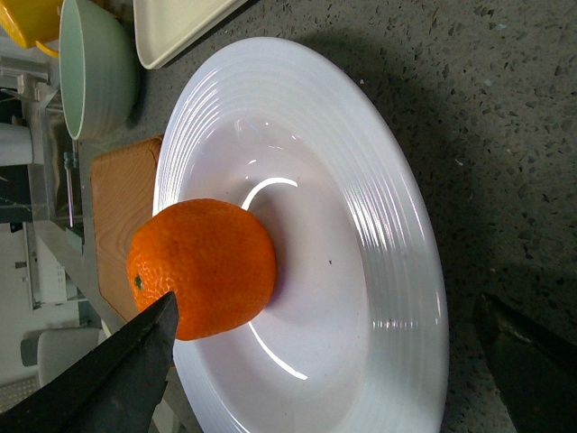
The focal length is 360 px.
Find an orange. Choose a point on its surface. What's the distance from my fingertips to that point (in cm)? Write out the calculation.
Where the fingertips would meet: at (317, 301), depth ≈ 10.0 cm
Orange: at (203, 271), depth ≈ 15.8 cm
Forward = object depth - fingertip depth = 15.8 - 10.0 = 5.8 cm
Right of the fingertips ≈ -4.6 cm
Down from the fingertips ≈ 0.0 cm
Straight-line distance = √(forward² + right² + down²) = √(5.8² + (-4.6)² + 0.0²) = 7.4 cm
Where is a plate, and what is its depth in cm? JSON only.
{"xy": [361, 207], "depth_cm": 11.5}
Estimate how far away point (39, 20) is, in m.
0.38
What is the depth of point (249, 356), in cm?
21.1
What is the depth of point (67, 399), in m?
0.06
